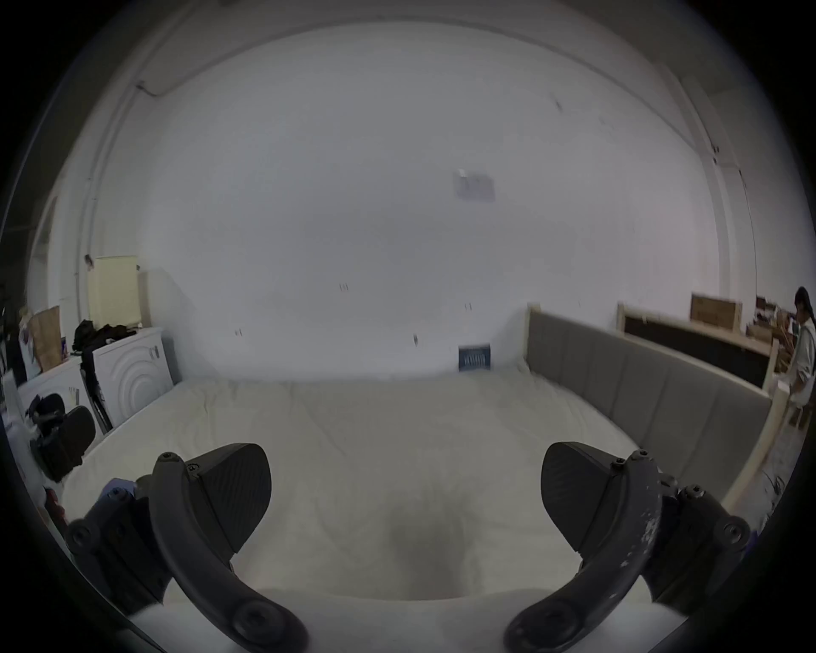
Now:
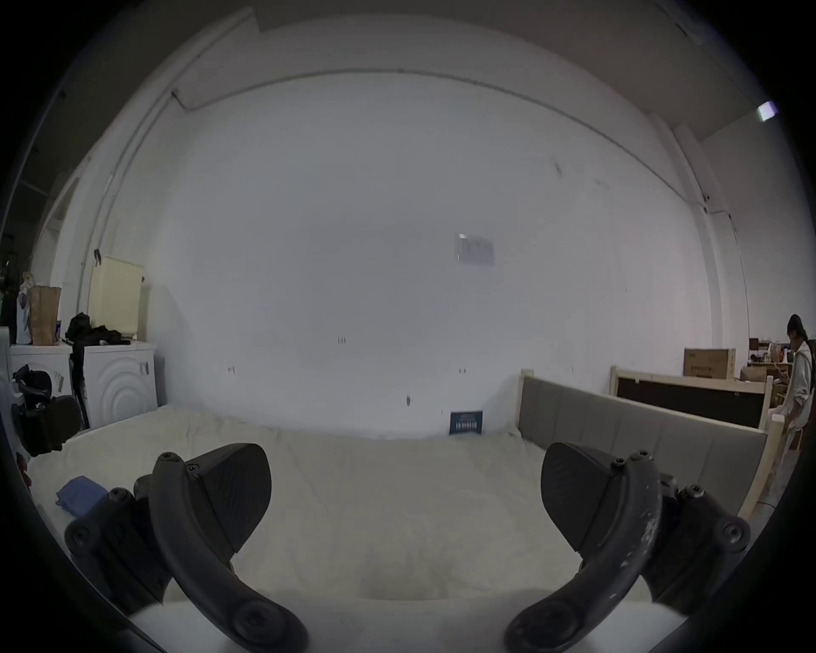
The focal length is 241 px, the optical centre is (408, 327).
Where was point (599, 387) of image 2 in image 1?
[607, 322]
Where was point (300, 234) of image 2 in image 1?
[288, 186]
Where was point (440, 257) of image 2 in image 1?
[437, 191]
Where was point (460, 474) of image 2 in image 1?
[471, 410]
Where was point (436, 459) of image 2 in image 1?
[446, 396]
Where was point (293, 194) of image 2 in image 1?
[275, 147]
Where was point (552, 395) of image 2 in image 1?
[559, 329]
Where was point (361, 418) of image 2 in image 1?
[370, 362]
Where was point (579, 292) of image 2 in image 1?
[585, 225]
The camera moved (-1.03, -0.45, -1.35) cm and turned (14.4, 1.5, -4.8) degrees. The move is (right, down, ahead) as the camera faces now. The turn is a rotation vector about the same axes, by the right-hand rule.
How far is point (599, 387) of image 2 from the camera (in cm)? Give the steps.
Same point in image 1: (607, 322)
Lens distortion: too large to triangulate
Estimated depth: about 127.2 cm
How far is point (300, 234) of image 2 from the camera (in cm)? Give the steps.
Same point in image 1: (288, 186)
Lens distortion: too large to triangulate
Estimated depth: about 115.0 cm
